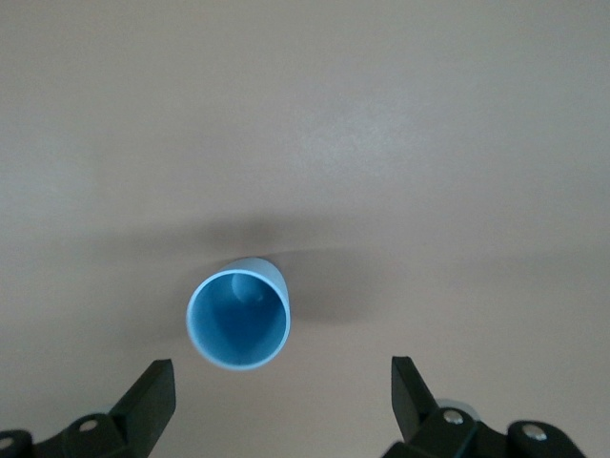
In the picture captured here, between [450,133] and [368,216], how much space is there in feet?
0.367

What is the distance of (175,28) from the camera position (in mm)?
344

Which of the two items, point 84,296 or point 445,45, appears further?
point 84,296

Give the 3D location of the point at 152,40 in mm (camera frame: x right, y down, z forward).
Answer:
(-147, -180, 346)

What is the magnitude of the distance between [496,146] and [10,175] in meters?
0.480

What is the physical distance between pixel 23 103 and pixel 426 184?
1.315 ft

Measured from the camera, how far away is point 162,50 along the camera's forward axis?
34.7cm

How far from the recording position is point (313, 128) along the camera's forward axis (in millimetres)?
356

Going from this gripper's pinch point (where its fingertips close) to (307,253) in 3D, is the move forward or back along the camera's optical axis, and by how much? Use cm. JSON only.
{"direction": "forward", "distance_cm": 21.0}

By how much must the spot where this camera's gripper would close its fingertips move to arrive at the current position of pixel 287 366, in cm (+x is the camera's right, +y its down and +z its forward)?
(-1.0, 8.5, 22.7)

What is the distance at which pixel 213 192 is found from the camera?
36.6 centimetres

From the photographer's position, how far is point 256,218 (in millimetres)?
369

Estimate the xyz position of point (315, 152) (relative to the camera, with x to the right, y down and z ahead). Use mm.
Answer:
(8, -76, 359)

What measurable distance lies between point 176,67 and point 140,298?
234 mm

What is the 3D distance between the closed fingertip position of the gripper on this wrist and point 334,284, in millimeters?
217

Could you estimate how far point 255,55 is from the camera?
0.347m

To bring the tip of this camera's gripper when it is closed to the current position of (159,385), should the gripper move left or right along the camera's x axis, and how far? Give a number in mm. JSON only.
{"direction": "left", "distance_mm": 43}

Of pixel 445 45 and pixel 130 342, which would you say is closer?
pixel 445 45

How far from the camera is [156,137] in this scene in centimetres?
35.9

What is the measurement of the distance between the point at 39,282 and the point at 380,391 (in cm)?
37.6

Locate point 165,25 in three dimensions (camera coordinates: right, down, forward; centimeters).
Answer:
(-13.4, -19.3, 34.4)

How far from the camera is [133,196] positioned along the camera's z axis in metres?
0.367

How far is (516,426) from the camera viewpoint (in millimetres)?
98

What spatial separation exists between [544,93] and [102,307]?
0.491 m
